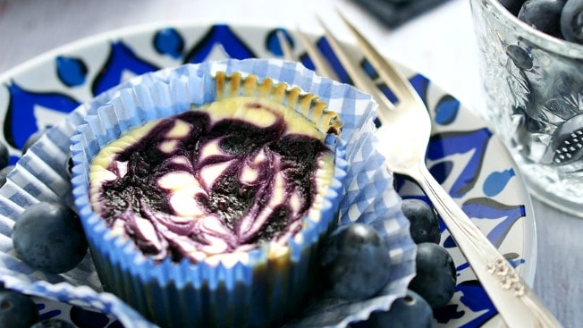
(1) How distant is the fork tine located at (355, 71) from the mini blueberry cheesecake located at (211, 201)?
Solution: about 7.1 centimetres
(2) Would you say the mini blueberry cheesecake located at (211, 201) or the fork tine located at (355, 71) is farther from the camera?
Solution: the fork tine
